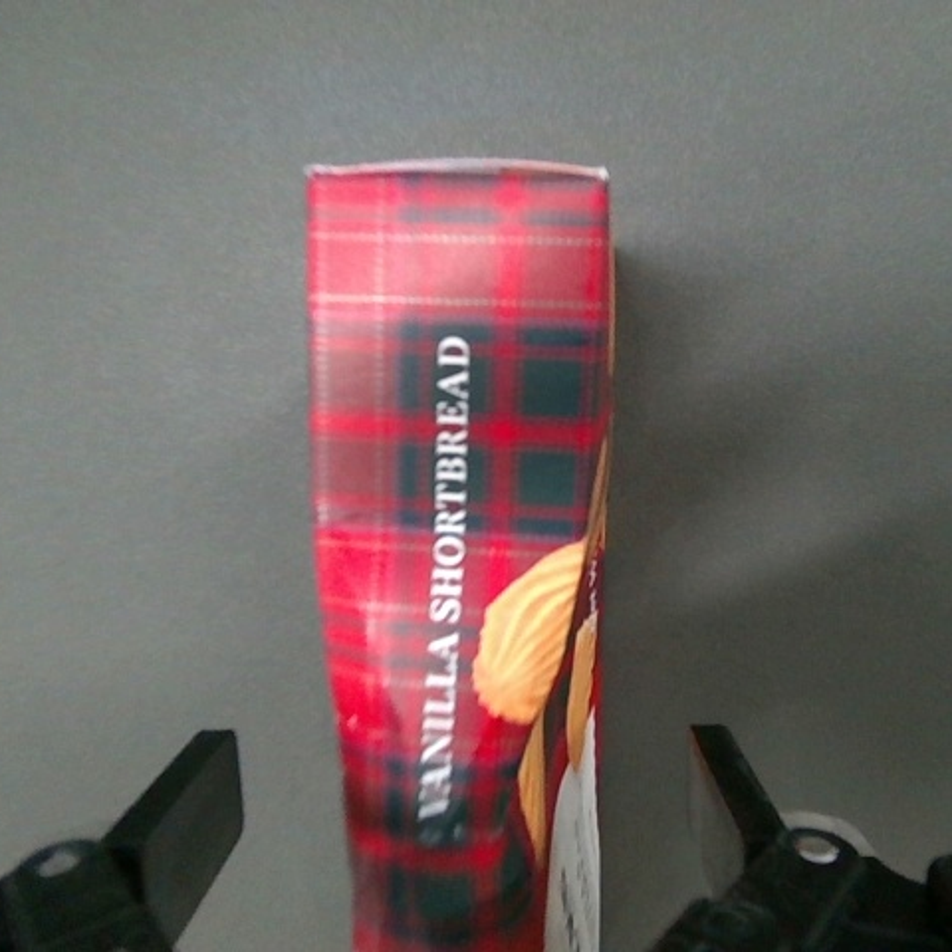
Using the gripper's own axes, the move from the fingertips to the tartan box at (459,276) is 0cm to the right, 9cm up and 5cm back.
